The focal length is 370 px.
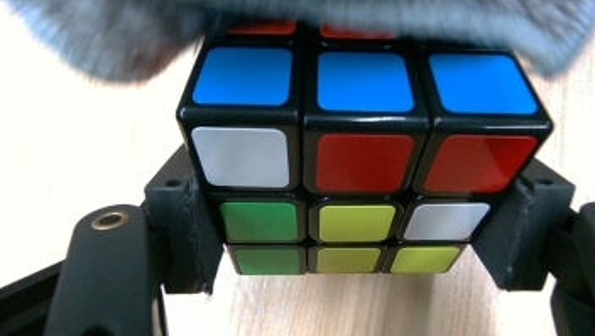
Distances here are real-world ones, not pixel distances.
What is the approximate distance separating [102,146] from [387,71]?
0.145 m

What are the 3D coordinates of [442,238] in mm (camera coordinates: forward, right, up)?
(88, 35, -17)

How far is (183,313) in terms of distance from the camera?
136mm

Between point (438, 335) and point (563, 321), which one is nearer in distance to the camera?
point (563, 321)

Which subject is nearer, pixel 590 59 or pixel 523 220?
pixel 523 220

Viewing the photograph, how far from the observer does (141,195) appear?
15.5 centimetres

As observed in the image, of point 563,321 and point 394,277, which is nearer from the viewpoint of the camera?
point 563,321

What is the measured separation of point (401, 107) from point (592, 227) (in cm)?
3.9

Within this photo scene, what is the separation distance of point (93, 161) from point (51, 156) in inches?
0.91

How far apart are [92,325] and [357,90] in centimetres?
5.4

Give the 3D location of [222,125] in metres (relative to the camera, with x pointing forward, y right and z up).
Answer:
(0.064, -0.013, 0.007)

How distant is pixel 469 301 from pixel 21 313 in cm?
11.7

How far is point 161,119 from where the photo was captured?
0.166 m

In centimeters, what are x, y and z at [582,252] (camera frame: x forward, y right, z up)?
(6.1, 4.9, -1.5)

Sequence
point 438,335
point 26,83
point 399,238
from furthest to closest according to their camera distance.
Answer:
point 26,83 > point 438,335 > point 399,238

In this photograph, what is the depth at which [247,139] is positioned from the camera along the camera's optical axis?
6.6cm

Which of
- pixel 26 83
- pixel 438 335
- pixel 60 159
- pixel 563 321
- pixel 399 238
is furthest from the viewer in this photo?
pixel 26 83

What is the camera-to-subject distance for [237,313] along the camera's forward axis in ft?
0.434

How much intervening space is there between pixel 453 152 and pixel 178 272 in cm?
6.1

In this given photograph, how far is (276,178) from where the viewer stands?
0.244 feet

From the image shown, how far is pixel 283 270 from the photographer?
10.3cm

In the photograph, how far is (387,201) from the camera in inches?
3.06

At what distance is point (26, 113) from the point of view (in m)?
0.184
